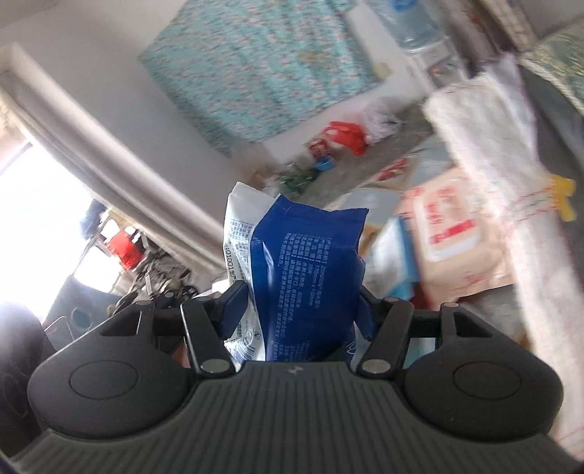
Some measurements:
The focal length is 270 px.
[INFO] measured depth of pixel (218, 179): 187.8 centimeters
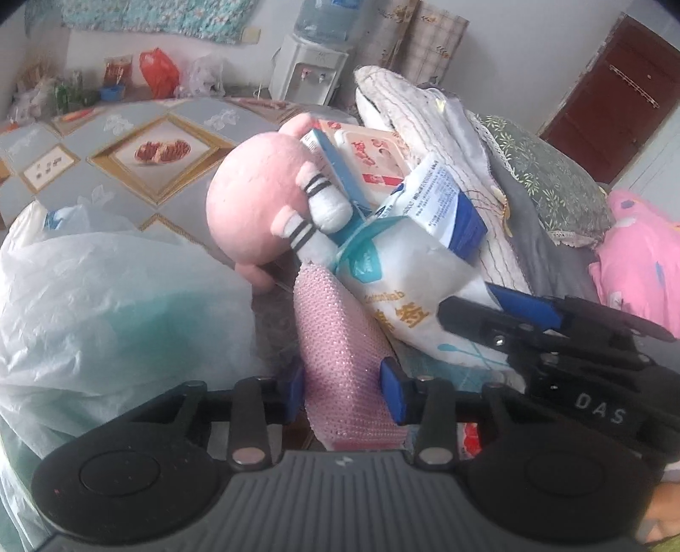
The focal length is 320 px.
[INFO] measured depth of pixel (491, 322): 12.4 centimeters
